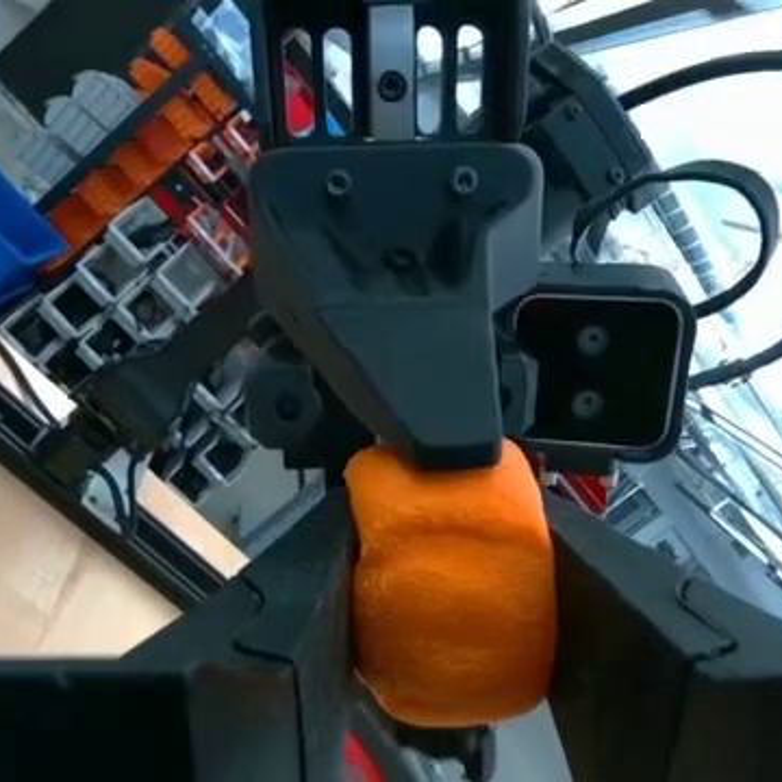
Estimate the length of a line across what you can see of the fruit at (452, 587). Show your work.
Actual size: about 3.1 cm
Opposite edges: (448, 472), (459, 726)
Apparent size = sqrt((459 - 448)^2 + (726 - 472)^2) = 254 px
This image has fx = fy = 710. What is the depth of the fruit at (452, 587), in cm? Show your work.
Depth = focal length * actual size / apparent size = 710 * 3.1 / 254 = 8.7 cm
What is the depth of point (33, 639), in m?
0.519
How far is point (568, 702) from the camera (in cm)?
8.4
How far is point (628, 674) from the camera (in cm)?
6.8
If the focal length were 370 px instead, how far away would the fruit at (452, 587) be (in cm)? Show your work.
Depth = focal length * actual size / apparent size = 370 * 3.1 / 254 = 4.5 cm
